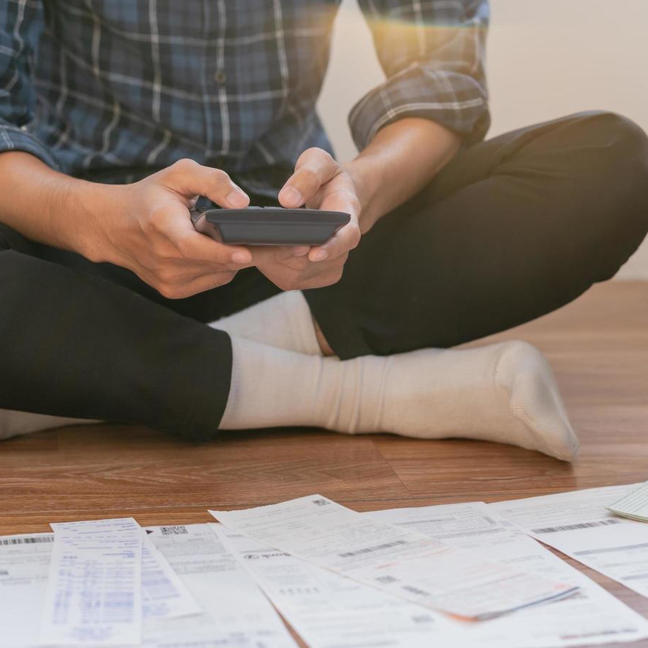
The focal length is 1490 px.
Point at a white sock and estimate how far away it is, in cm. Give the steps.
Location: (404, 394)
Edges: (233, 384), (562, 406)
Apparent span = √((562 − 233)² + (406 − 384)²) = 330 px
Actual span ≈ 31.5 cm
Distance = focal length × actual span ÷ apparent span = 1490 × 31.5 ÷ 330 = 142.2 cm
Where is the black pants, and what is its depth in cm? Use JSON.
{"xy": [161, 347], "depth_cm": 136.4}
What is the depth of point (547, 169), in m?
1.45
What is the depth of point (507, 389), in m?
1.38
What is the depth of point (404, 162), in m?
1.48
